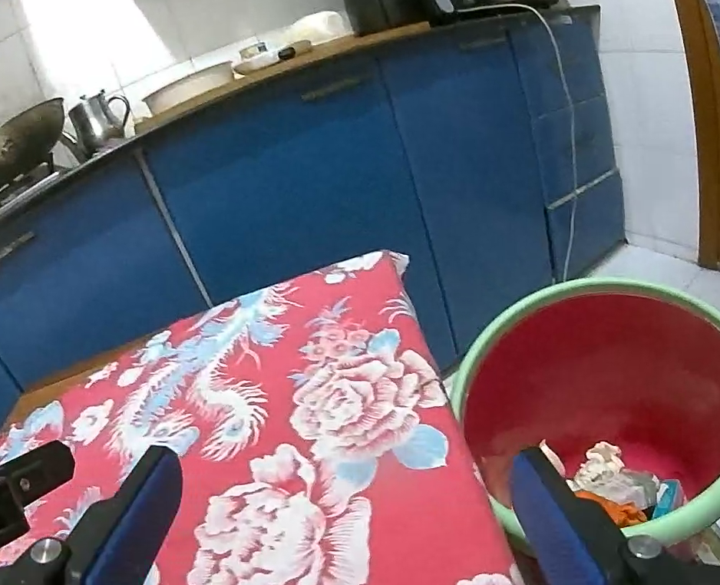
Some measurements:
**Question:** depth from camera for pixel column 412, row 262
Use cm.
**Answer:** Pixel column 412, row 262 sits about 99.7 centimeters away.

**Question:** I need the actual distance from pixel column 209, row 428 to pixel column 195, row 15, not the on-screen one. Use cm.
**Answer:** Roughly 116.1 centimeters.

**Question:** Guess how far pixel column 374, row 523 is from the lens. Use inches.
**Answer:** That's 9.4 inches.

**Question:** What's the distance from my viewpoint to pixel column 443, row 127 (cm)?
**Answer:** Looks like 94.3 centimeters.

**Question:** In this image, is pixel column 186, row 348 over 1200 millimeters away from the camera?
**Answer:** nope

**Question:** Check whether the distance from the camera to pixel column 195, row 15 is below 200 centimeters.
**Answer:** yep

